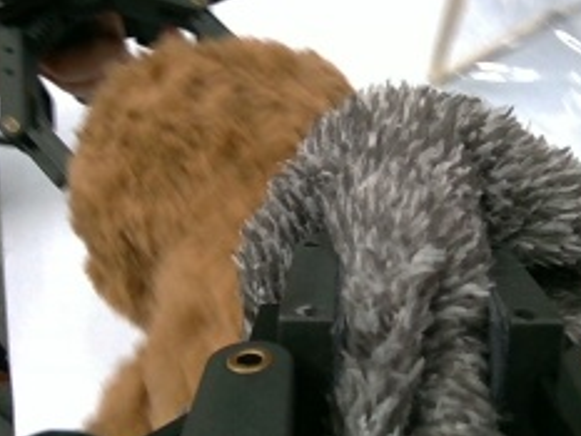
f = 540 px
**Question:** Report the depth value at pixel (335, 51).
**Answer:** 44.6 centimetres

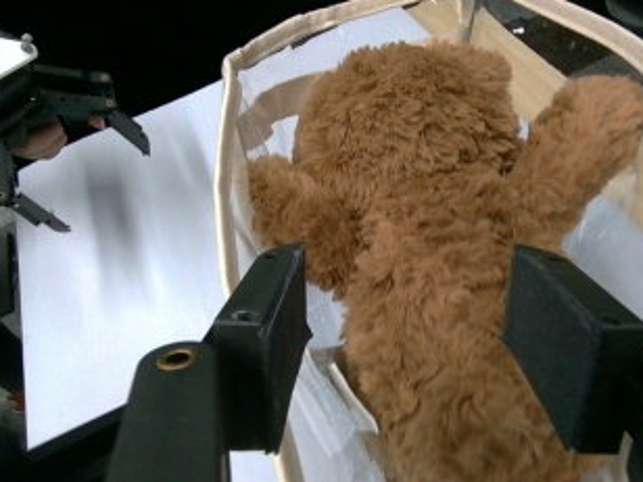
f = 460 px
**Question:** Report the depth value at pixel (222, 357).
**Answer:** 7.3 centimetres

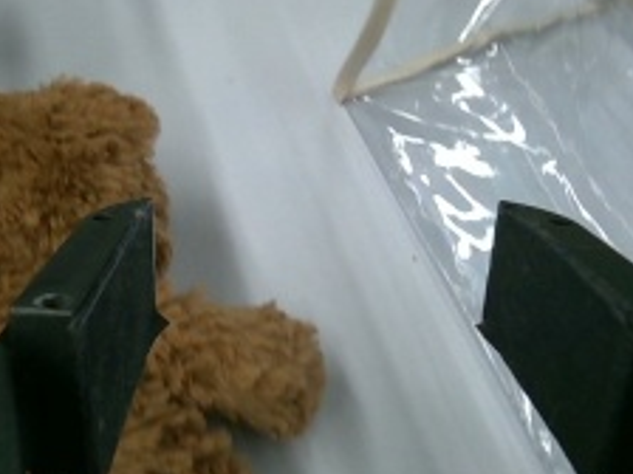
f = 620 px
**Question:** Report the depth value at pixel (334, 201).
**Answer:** 33.2 centimetres

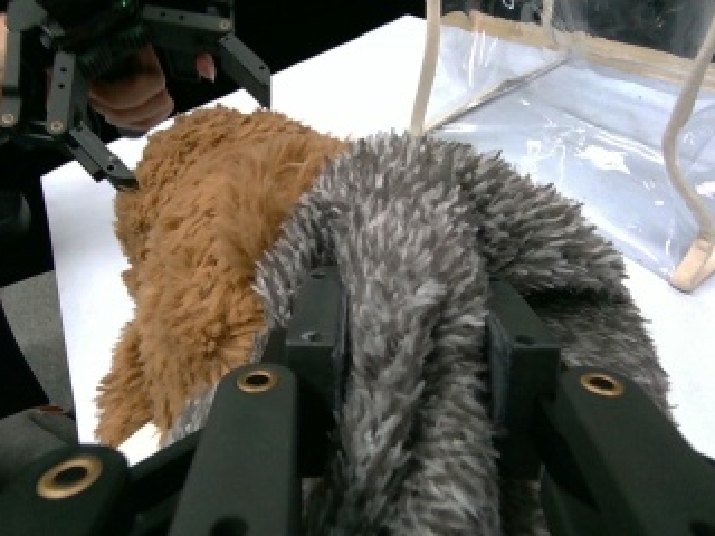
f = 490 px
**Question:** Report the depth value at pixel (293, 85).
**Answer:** 57.3 centimetres

